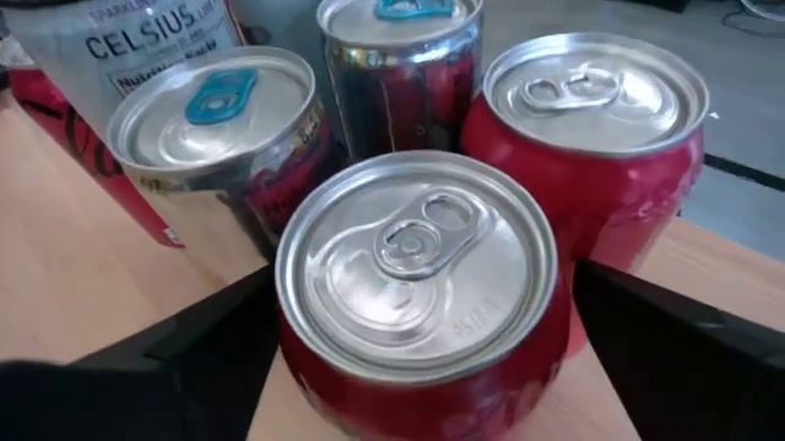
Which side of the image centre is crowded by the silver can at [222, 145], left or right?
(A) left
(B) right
A
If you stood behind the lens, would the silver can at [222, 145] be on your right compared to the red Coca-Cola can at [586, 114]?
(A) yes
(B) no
B
